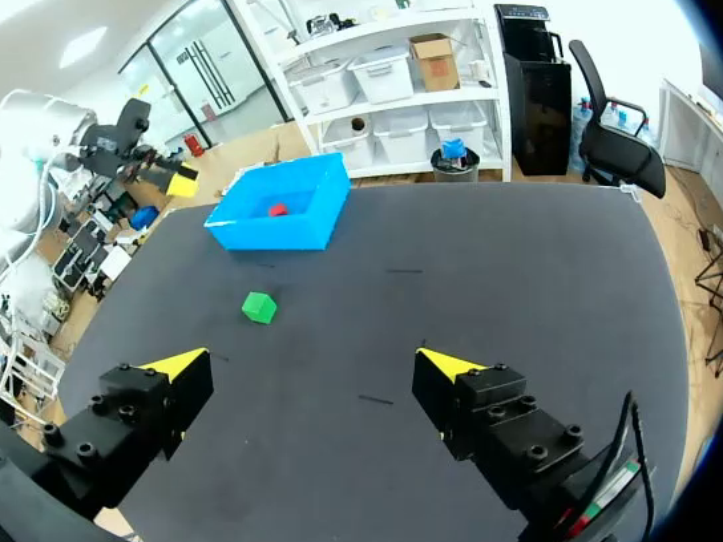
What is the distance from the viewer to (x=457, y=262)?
334 mm

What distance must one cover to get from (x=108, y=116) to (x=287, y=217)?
5114 millimetres

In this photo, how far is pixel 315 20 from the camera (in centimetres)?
100.4

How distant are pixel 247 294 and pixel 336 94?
125.3 cm

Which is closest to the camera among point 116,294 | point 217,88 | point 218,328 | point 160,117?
point 218,328

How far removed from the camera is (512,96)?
4.057 feet

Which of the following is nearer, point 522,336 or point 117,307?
point 522,336

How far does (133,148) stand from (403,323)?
410mm

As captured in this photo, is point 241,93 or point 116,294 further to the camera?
point 241,93

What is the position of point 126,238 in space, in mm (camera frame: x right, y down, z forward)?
(-2732, -352, 2443)

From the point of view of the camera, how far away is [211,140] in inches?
142.06

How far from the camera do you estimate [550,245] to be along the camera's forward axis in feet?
0.993

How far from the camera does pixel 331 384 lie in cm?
28.1

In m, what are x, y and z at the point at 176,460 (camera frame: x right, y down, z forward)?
(-0.228, 0.255, 0.243)

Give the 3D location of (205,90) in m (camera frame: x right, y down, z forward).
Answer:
(-2.164, -2.597, 2.959)

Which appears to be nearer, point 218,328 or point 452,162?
point 218,328

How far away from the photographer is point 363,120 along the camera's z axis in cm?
134.9

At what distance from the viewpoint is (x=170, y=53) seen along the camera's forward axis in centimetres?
240.6

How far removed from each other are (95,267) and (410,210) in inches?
143.90

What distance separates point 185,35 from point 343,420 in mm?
4499

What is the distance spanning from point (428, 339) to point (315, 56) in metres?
1.935

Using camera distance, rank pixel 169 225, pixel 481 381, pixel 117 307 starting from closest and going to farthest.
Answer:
pixel 481 381
pixel 117 307
pixel 169 225

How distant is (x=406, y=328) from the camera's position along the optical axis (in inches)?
11.81
